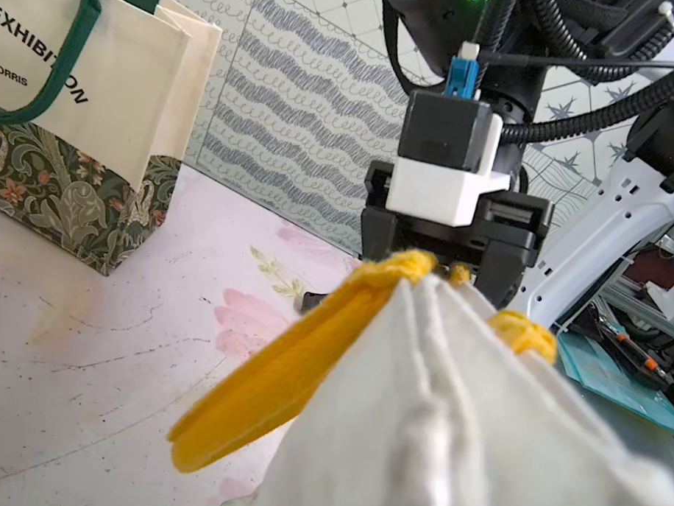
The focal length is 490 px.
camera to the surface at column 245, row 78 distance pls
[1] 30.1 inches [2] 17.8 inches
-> 1
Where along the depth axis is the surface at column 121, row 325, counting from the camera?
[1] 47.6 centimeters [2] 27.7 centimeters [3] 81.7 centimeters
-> 1
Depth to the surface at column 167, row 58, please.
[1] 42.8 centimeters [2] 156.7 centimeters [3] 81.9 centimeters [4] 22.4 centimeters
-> 1
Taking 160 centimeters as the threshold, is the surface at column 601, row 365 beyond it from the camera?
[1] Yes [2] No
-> 2
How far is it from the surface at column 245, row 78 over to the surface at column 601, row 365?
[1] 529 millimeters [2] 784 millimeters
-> 2
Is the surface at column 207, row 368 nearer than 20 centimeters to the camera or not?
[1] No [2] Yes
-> 1
